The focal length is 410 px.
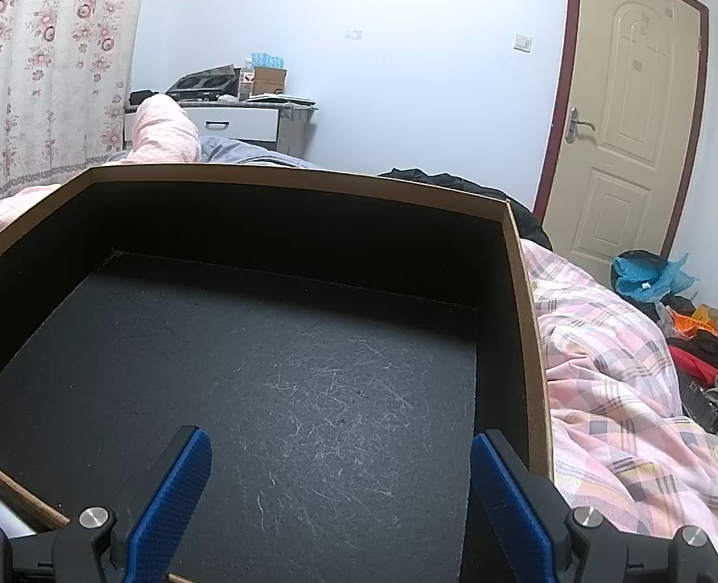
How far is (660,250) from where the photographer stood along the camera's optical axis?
2.089m

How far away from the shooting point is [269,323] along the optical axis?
0.871 feet

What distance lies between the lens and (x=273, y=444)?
194 millimetres

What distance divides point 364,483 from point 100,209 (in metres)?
0.295

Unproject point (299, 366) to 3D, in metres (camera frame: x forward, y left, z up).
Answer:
(0.238, 0.035, -0.044)

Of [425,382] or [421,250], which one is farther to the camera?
[421,250]

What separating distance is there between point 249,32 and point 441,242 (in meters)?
2.229

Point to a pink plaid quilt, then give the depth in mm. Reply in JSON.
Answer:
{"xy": [607, 355], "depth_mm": 328}

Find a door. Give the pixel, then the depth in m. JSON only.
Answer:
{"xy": [627, 108], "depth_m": 1.776}

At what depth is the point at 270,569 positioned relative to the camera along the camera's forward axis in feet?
0.461

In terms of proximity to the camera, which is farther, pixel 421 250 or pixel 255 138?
pixel 255 138

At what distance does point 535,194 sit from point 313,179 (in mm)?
2154

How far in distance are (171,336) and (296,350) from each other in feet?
0.274

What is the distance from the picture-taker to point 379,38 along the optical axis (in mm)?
1854

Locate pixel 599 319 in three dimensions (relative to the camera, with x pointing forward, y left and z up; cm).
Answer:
(37.7, -25.1, -2.4)

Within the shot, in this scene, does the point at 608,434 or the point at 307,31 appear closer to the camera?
the point at 608,434

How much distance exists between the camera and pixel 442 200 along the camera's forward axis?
0.264 metres

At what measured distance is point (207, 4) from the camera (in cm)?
181.8

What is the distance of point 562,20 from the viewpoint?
5.396 ft
